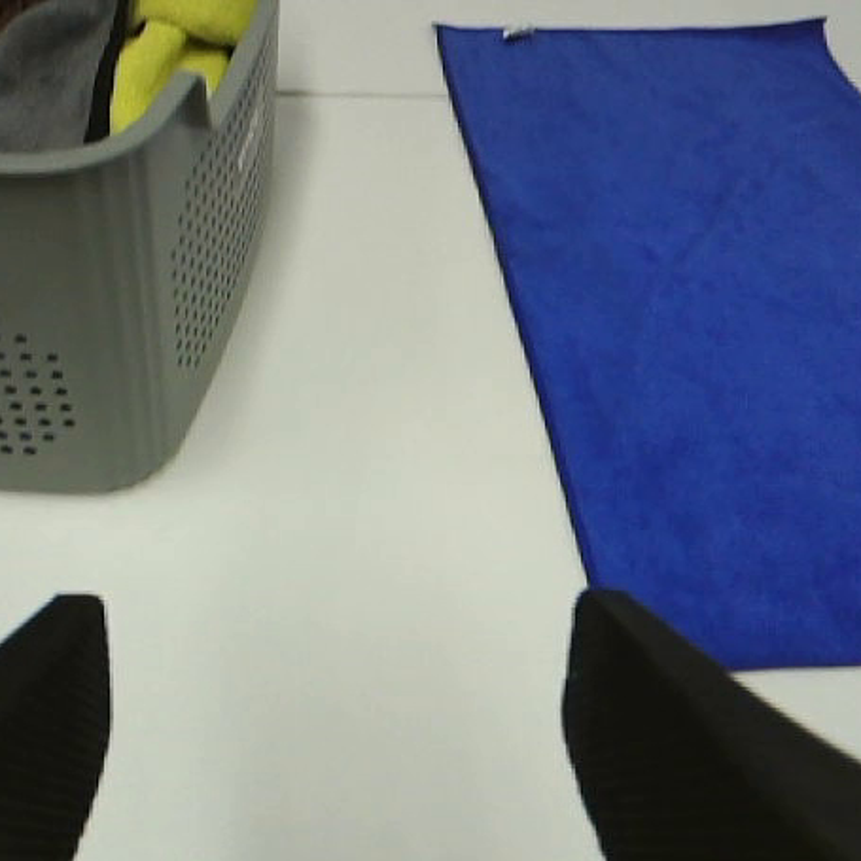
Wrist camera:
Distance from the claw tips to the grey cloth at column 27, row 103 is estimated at 0.427 m.
